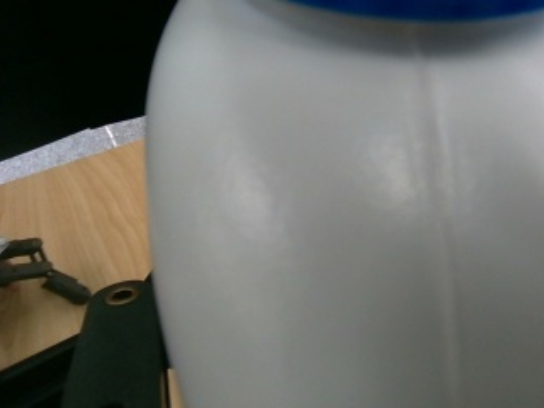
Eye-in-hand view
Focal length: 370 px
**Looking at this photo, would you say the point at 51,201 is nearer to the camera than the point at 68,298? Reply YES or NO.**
NO

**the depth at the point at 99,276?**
approximately 0.37 m

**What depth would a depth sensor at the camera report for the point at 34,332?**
approximately 0.34 m

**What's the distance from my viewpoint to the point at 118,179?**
approximately 0.46 m

